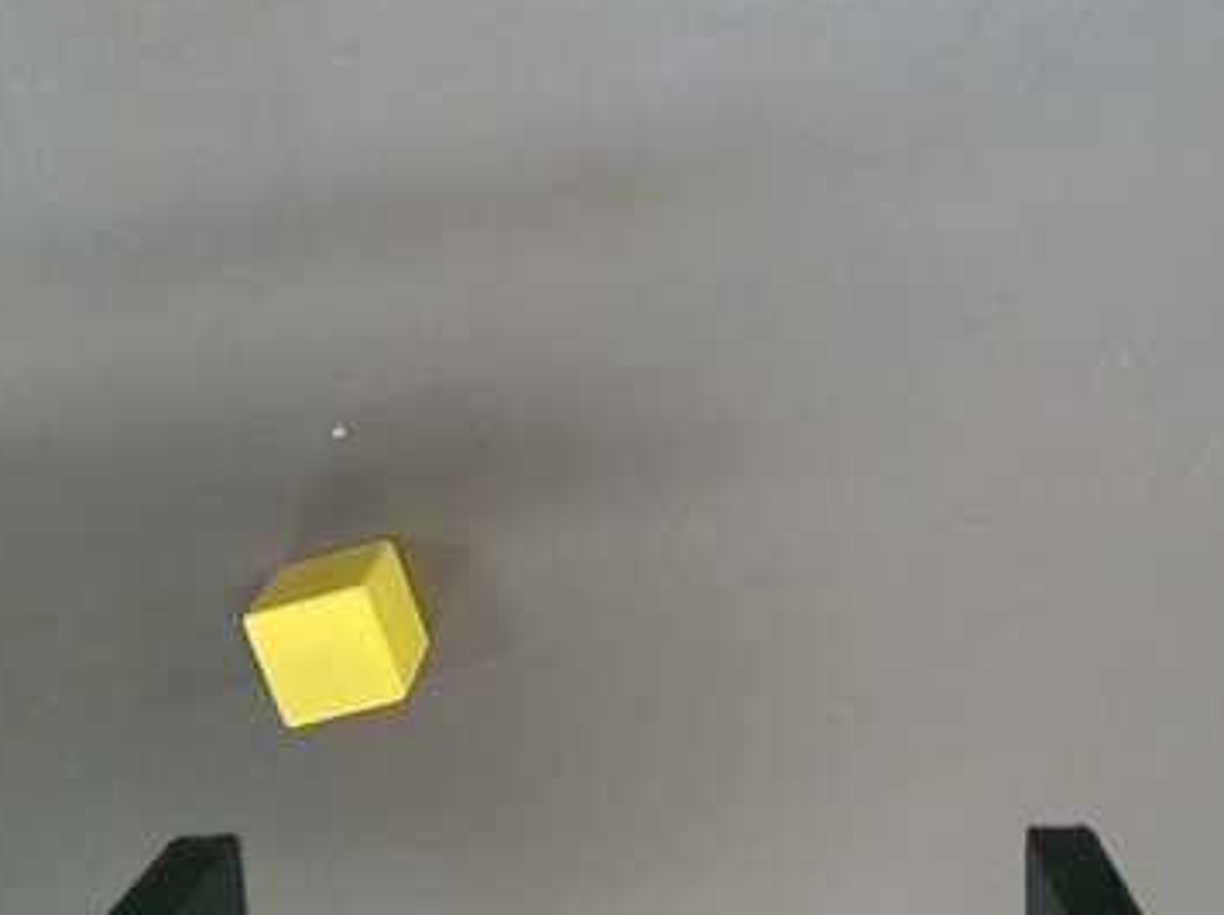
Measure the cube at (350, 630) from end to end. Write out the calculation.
Real span ~ 6.8 cm
Edges: (256, 658), (424, 610)
Span in pixels = sqrt((424 - 256)**2 + (658 - 610)**2) = 175 px
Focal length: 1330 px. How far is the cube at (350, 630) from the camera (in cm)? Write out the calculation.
Distance from the camera = focal length * real span / span in pixels = 1330 * 6.8 / 175 = 51.7 cm
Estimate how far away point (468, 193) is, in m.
0.498
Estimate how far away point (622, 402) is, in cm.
51.9
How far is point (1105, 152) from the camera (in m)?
0.494
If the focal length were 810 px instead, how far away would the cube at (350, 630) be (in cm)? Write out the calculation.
Distance from the camera = focal length * real span / span in pixels = 810 * 6.8 / 175 = 31.5 cm
